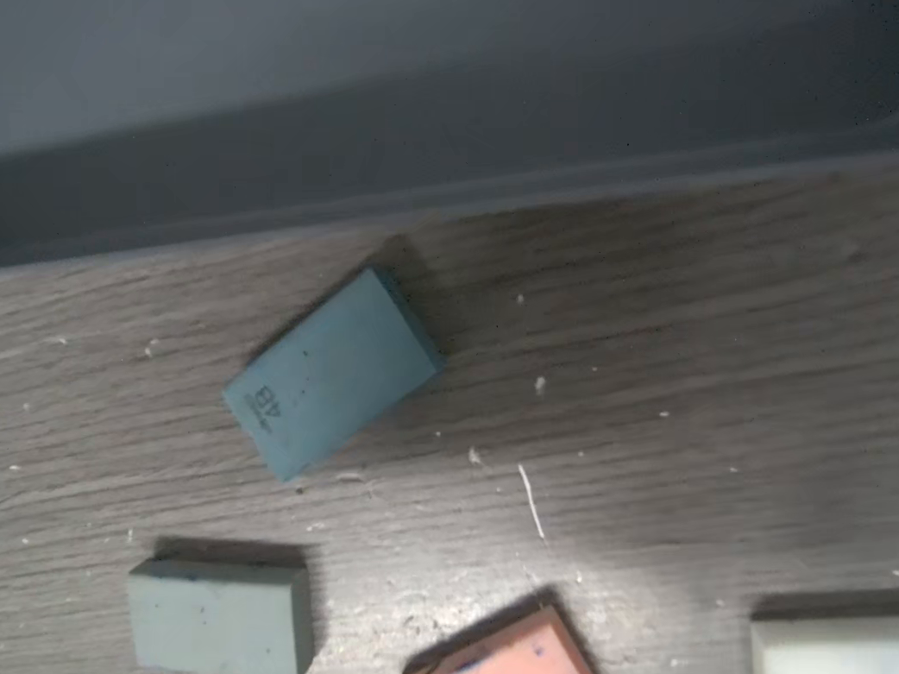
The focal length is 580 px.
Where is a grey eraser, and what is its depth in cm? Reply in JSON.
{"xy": [222, 621], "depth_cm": 14.4}
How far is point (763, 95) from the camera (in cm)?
10.6
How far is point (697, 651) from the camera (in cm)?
13.1
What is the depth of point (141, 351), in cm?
14.5
